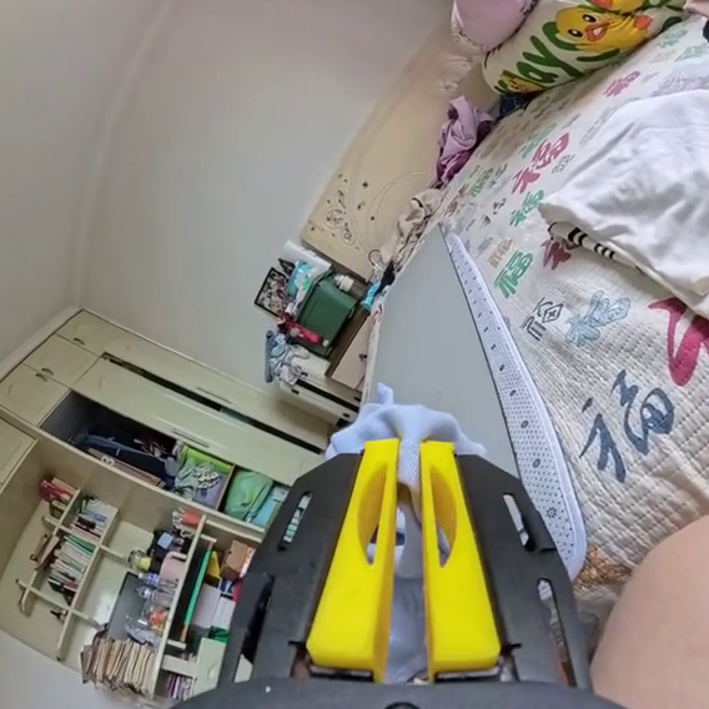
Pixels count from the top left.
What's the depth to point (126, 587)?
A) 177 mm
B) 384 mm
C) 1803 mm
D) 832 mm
C
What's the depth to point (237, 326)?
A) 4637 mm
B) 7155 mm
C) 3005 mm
C
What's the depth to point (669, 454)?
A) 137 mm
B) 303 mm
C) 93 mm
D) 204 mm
D
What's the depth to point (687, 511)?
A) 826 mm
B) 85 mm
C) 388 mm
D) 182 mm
D
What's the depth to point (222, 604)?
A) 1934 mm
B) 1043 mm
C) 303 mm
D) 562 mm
A
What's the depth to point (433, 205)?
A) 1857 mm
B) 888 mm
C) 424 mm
A
